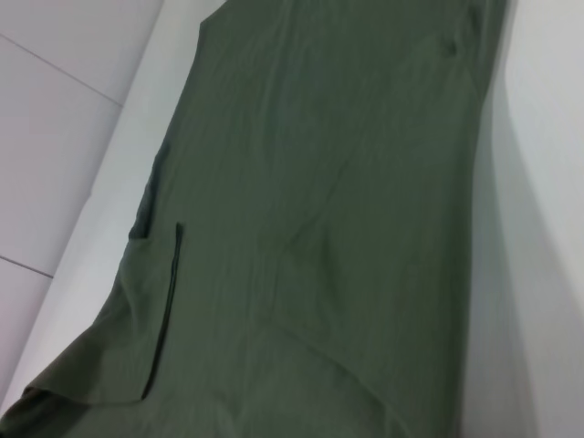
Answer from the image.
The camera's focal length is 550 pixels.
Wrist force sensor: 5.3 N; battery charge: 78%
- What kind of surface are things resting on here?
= A plain white or light grey surface.
- Identify whichever of point x=518, y=175 and point x=90, y=276 lies farther from the camera.
= point x=90, y=276
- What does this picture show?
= A dark green piece of cloth, possibly a garment, lies spread out with some creases and a folded edge on a pale surface.
- How far off is point x=198, y=204 from whoever took this picture in inches? Digits only.
= 22.3
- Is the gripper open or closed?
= The gripper can't be clearly seen in this photo, so there's no telling.
- Please tell me the depth of point x=105, y=209 as seen from the camera. Give it in inches. Digits only.
= 34.5
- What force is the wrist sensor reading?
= The wrist force sensor reads 5.3 N.
- farther from camera: the shirt at x=347, y=210 or point x=234, y=39?
= point x=234, y=39
